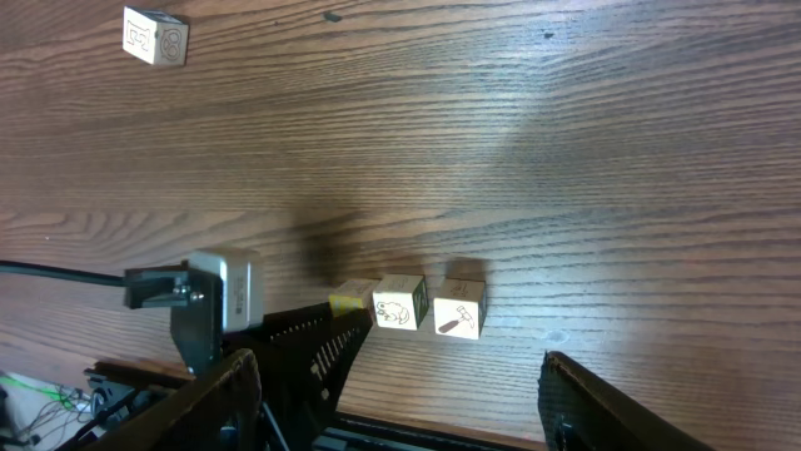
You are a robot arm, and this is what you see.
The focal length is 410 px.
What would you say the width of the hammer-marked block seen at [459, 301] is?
Best guess: 3.4 cm.
